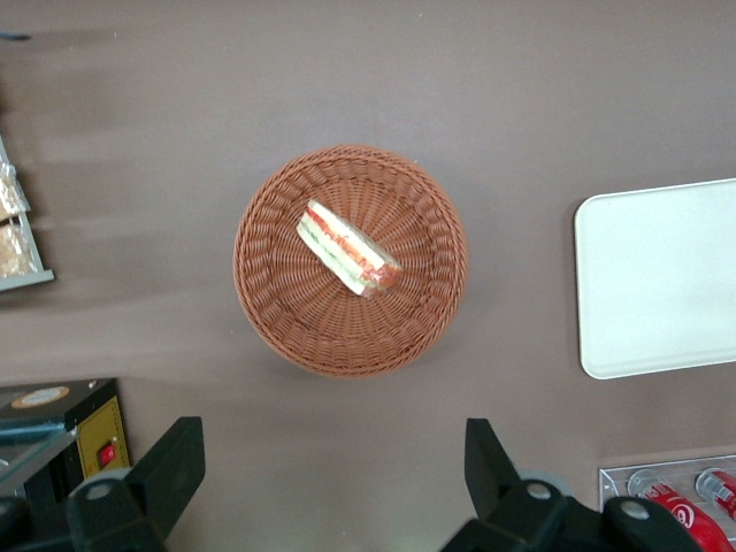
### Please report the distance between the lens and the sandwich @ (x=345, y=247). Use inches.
Around 20.0 in.

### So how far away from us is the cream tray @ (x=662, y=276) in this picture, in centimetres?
Around 63.4 cm.

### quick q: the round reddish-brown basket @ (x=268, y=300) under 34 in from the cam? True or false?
True.

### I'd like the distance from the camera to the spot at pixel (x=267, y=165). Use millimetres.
Around 590 mm.

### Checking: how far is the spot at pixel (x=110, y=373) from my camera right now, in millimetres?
Around 626 mm.

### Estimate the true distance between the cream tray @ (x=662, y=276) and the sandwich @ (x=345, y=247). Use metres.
Around 0.465 m.

